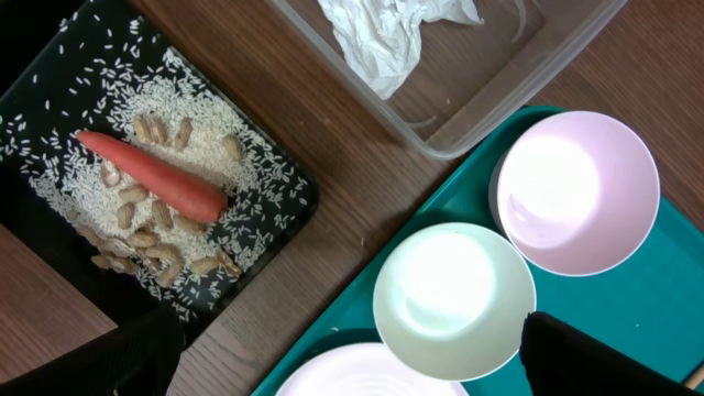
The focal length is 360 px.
jaw alignment to the pink plate at 358,370: right 0.005 meters and down 0.194 meters
camera depth of the white bowl at 455,286: 0.296 meters
fingertips to the teal tray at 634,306 along approach axis: 0.165 meters
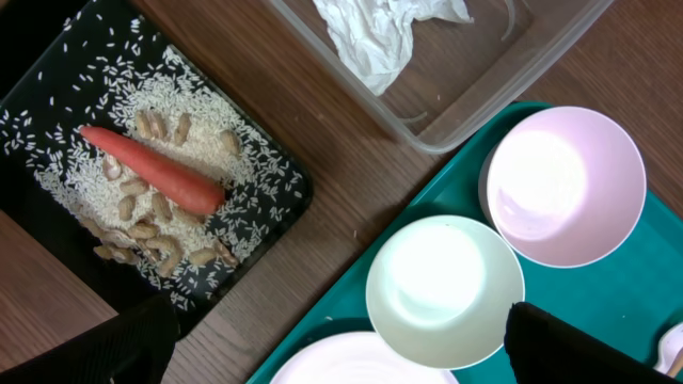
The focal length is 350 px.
jaw alignment to the pink plate at 349,358: right 0.006 meters and down 0.194 meters
camera depth of the pink plate at 349,358: 0.306 meters
fingertips to the teal tray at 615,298 along approach axis: 0.163 meters
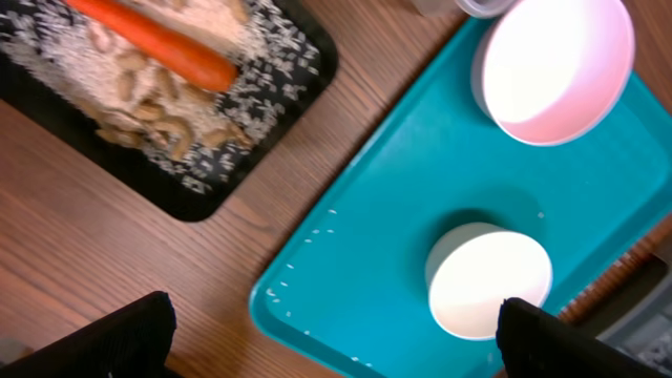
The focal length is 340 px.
camera depth of the teal tray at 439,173: 0.325 meters
fingertips to the white bowl at 488,263 along approach axis: 0.201 meters
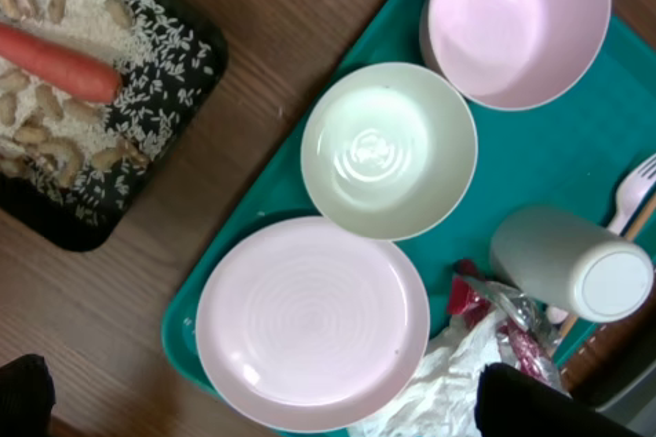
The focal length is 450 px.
camera depth of the teal tray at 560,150: 0.349 meters
fingertips to the white bowl at 389,144 along approach axis: 0.254 meters
